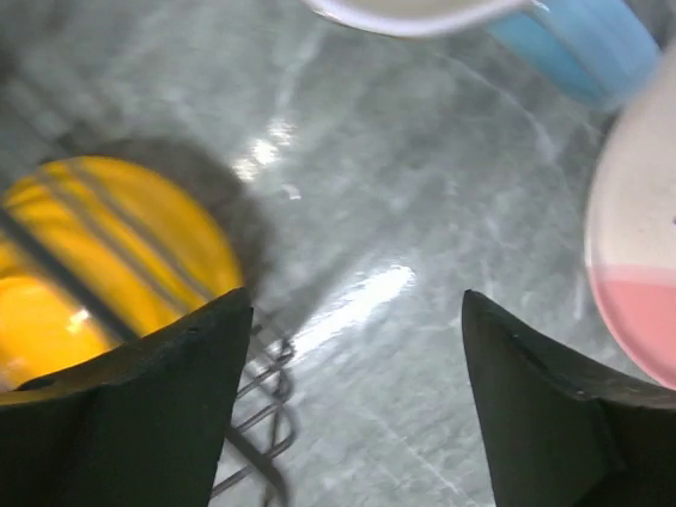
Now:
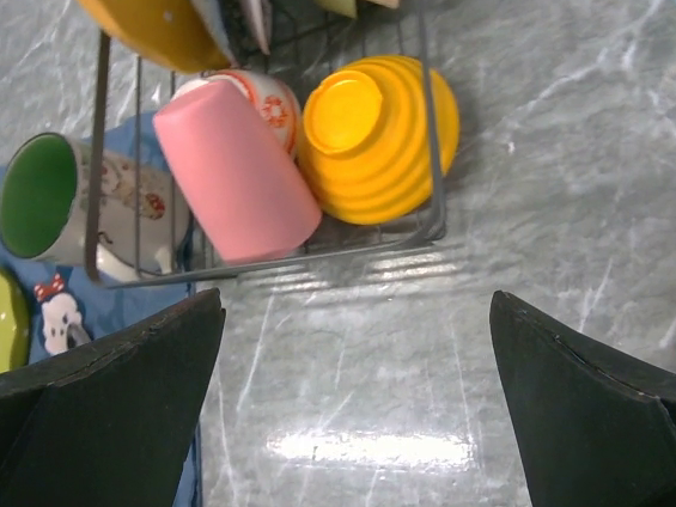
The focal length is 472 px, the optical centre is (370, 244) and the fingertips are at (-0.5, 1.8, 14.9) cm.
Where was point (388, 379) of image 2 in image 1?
[339, 484]
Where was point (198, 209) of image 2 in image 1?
out of view
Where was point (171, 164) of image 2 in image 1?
out of view
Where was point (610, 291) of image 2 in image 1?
[501, 293]
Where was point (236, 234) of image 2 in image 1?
out of view
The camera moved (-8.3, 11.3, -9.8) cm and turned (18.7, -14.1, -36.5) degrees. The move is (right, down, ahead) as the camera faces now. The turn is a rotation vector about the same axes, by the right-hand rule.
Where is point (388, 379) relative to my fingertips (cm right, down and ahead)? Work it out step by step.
In image 1: (339, 484)
Lens distortion: small
Corrected for the turn = (339, 484) rotated by (-18.7, 14.1, 36.5) degrees = (233, 654)
Shift in y = 654 − 379 = 275 px
Pixels from centre = 654 − 244 = 410 px
Depth = (focal length × move down − pixels from centre × move ahead) ÷ shift = (472 × 11.3 − 410 × (-9.8)) ÷ 275 = (5333.6 − (-4018)) ÷ 275 = 9351.6 ÷ 275 = 34.0 cm
Right of the camera = (x − centre x) × depth ÷ focal length = (388 − 370) × 34.0 ÷ 472 = 1.3 cm
Down from the camera = (y − centre y) × depth ÷ focal length = (379 − 244) × 34.0 ÷ 472 = 9.7 cm
From the fingertips = (right, down, depth) − fingertips = (1.3, 9.7, 34.0) − (-0.5, 1.8, 14.9) = (1.8, 7.9, 19.1) cm
If I closed now, would that point be between the fingertips? no
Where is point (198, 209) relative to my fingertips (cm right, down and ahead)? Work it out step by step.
In image 1: out of view, so can't triangulate
Estimated depth ≈ 29.9 cm
Right of the camera = (x − centre x) × depth ÷ focal length = (198 − 370) × 29.9 ÷ 472 = -10.9 cm
Down from the camera = (y − centre y) × depth ÷ focal length = (209 − 244) × 29.9 ÷ 472 = -2.2 cm
From the fingertips = (right, down, depth) − fingertips = (-10.9, -2.2, 29.9) − (-0.5, 1.8, 14.9) = (-10.4, -4.0, 15.0) cm
If I closed now, would that point be between the fingertips? no
